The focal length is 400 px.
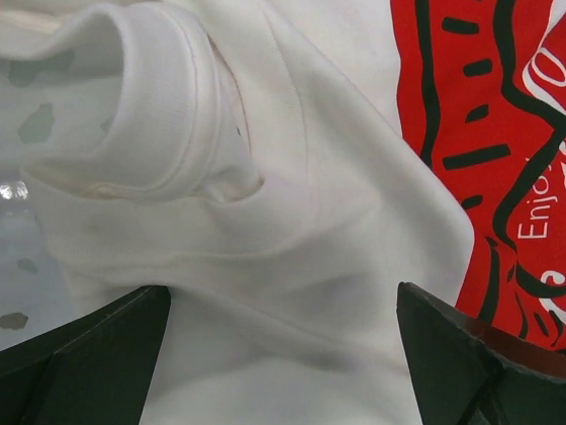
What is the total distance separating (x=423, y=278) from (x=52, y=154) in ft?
0.49

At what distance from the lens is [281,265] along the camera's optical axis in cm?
15.4

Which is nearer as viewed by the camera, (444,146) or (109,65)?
(109,65)

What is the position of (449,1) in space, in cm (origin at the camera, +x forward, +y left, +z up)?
(16.5, -7.0, 8.9)

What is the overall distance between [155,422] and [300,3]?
0.579 feet

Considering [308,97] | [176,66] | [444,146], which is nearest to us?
[176,66]

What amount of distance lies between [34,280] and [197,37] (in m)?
0.10

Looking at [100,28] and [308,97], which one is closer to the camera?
[100,28]

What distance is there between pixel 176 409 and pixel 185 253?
0.07 m

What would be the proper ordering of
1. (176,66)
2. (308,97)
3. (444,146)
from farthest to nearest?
(444,146), (308,97), (176,66)

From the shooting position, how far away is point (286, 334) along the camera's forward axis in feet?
0.53

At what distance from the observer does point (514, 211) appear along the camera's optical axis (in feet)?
0.60

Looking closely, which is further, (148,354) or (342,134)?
(342,134)

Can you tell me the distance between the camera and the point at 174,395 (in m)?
0.16

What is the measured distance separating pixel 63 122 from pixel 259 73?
0.07 meters

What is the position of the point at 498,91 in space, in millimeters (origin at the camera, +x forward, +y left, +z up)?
(175, -98, 55)

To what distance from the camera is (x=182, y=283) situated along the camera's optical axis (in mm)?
148

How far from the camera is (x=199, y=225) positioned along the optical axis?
0.14m

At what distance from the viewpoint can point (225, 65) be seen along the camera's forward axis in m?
0.15

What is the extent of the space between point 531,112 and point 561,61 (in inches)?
1.15

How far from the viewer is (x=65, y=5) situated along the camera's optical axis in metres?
0.14

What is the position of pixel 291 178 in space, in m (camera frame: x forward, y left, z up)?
(0.152, -0.003, 0.013)

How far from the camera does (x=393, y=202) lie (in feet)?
0.53
